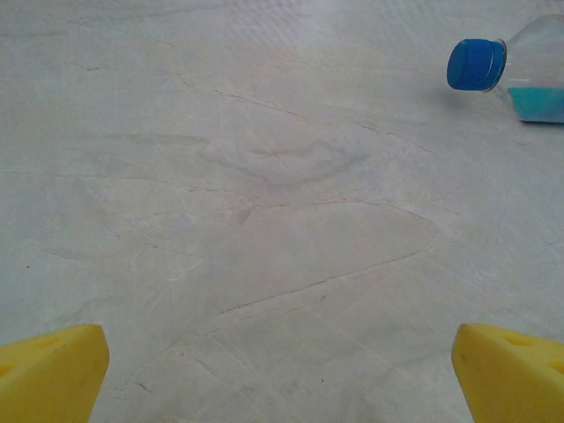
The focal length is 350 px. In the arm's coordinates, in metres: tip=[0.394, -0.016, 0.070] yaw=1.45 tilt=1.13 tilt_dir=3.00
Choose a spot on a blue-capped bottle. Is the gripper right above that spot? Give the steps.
Blue-capped bottle: at (523, 68)
Where the gripper would land: (272, 387)
Gap right in the picture ≈ 0.187 m
Gap up in the picture ≈ 0.213 m
Picture right, in the arm's axes = (cos(yaw), sin(yaw)) = (cos(1.45), sin(1.45)) = (0.121, 0.993)
Picture up, in the arm's axes = (-sin(yaw), cos(yaw)) = (-0.993, 0.121)
Move = gap right * picture right + gap up * picture up = 0.187 * (0.121, 0.993) + 0.213 * (-0.993, 0.121) = (-0.189, 0.211) m
Target = tip + move = (0.394, -0.016) + (-0.189, 0.211) = (0.205, 0.195) m
Distance to move = sqrt((-0.189)^2 + 0.211^2) = 0.283 m
Lined up (within 0.02 m)? 0.283 >= 0.02, so no
